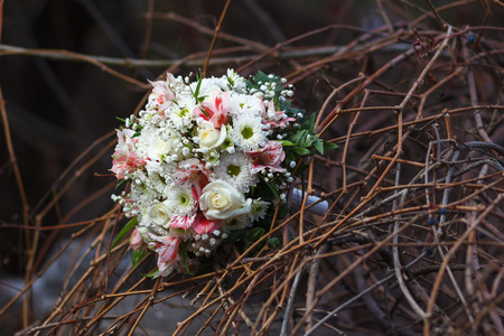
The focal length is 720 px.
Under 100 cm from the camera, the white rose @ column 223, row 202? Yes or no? yes
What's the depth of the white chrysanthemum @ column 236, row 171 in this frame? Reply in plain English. The camera sees the white chrysanthemum @ column 236, row 171 at a depth of 78.7 cm.
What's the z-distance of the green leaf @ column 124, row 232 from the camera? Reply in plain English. From the viewpoint of this photo, the green leaf @ column 124, row 232 is 84.6 cm away.
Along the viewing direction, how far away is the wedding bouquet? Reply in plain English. Seen from the camera, the wedding bouquet lies at a depth of 76.7 cm.
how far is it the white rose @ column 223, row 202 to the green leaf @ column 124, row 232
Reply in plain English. Straight-line distance, the white rose @ column 223, row 202 to the green leaf @ column 124, row 232: 15.5 cm.
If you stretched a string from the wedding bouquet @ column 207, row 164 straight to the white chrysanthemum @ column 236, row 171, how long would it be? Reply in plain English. The direct distance between the wedding bouquet @ column 207, row 164 and the white chrysanthemum @ column 236, row 171 works out to 3.7 cm.
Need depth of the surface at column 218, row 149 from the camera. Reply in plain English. Judging by eye, the surface at column 218, row 149 is 78.3 cm from the camera.
